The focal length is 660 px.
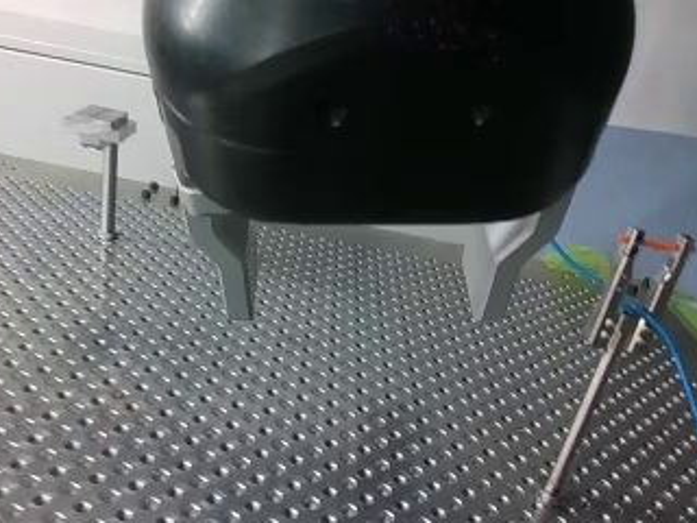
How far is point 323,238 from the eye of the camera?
687 mm

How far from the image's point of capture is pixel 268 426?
1.292 feet

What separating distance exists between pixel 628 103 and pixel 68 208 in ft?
3.668

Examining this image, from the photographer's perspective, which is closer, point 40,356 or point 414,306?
point 40,356

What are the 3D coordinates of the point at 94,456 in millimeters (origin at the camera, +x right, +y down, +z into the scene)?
(-134, 103, 340)

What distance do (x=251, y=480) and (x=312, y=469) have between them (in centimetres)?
3.6

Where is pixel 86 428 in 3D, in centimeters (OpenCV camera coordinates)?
(-14.5, 9.2, 35.8)

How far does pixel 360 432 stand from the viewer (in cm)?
40.7

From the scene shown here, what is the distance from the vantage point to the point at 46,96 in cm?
113.6

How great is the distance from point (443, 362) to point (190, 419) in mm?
206

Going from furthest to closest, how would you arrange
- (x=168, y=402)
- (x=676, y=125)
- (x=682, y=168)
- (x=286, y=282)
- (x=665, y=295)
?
(x=676, y=125) → (x=682, y=168) → (x=286, y=282) → (x=168, y=402) → (x=665, y=295)

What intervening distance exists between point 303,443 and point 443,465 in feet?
0.278

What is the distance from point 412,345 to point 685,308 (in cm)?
36.4

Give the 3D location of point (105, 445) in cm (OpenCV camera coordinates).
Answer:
(-13.1, 10.0, 35.0)

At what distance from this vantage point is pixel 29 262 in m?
0.512

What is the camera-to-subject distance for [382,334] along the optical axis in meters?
0.526

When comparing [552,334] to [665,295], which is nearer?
[665,295]

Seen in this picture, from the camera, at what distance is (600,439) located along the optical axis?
1.503 ft

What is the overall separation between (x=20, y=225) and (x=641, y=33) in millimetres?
1175

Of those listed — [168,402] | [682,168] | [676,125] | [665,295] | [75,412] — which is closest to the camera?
[665,295]

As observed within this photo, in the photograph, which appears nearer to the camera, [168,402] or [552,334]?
[168,402]

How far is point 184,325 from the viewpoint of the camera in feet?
1.560

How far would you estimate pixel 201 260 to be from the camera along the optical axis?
58.3 cm
